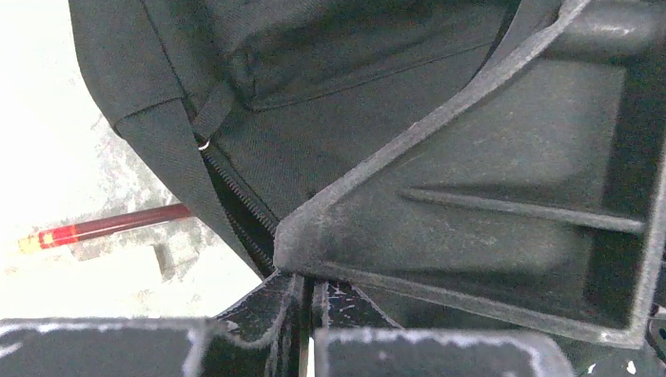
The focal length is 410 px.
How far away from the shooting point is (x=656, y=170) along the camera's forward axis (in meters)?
0.07

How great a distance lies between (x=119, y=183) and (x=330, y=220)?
184mm

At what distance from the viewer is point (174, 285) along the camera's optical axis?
23.9cm

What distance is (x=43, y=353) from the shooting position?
32 mm

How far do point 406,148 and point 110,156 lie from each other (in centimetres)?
20.4

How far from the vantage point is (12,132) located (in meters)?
0.22

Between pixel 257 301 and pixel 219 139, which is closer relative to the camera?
pixel 257 301

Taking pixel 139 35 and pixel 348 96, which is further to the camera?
pixel 348 96

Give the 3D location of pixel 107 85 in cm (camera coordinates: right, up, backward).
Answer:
(-9.6, 4.4, -17.5)

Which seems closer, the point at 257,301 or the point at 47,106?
the point at 257,301

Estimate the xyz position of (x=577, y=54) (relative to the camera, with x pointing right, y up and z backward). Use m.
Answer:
(0.050, 0.027, -0.084)

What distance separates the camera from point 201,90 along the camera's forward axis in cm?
18.5

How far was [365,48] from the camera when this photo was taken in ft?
0.79

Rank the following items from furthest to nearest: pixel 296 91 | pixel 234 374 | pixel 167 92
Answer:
pixel 296 91, pixel 167 92, pixel 234 374

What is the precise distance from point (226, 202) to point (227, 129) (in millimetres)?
36

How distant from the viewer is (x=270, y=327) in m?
0.07

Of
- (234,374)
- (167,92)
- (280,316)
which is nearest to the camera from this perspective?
(234,374)

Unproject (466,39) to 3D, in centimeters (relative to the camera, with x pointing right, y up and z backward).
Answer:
(8.4, 9.3, -25.9)

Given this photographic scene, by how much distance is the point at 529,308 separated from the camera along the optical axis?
0.08m

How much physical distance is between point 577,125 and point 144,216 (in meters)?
0.22

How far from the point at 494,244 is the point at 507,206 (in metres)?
0.01

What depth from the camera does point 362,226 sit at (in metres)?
0.10

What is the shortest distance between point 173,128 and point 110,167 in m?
0.09
